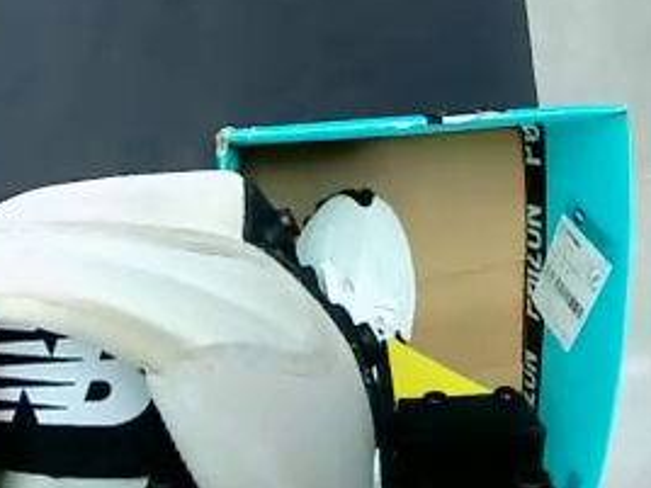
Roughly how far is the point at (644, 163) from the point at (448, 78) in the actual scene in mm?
1347 millimeters
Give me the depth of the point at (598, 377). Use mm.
384 millimeters
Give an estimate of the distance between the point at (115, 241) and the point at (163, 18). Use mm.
368 millimeters
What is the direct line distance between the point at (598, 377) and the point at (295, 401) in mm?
398 millimeters
